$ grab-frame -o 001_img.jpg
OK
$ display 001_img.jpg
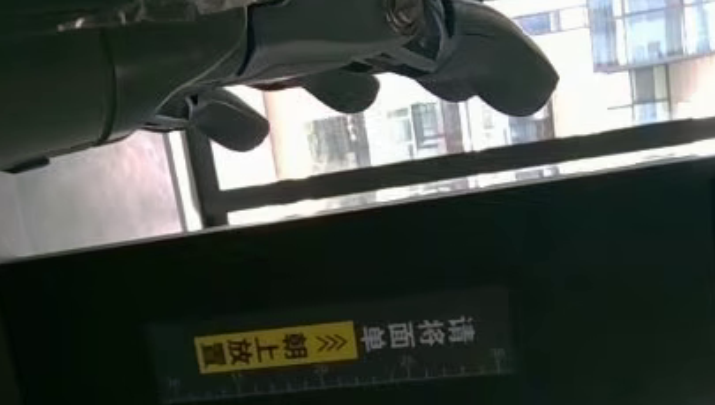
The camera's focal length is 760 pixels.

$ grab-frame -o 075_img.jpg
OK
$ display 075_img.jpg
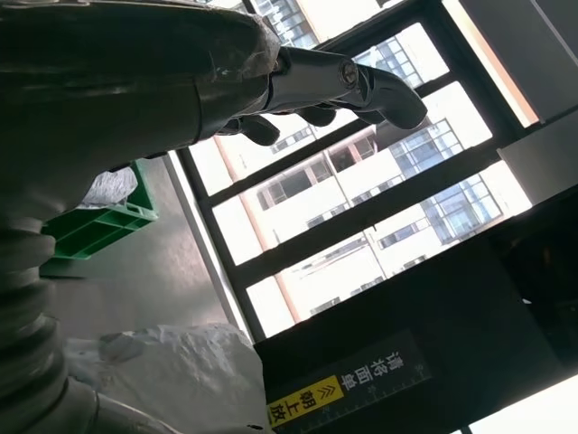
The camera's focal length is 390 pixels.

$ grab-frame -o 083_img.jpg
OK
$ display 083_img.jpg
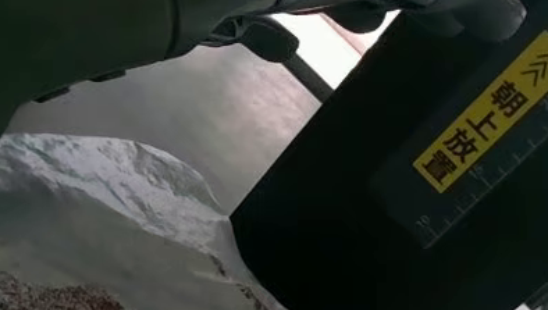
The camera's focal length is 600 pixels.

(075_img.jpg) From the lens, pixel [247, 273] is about 210.3 centimetres away.
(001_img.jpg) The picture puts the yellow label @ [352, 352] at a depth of 37.3 centimetres.
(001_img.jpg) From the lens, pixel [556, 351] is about 35.8 centimetres away.
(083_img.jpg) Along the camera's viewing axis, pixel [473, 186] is 25.9 centimetres out.
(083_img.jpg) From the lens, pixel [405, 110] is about 27.1 centimetres away.
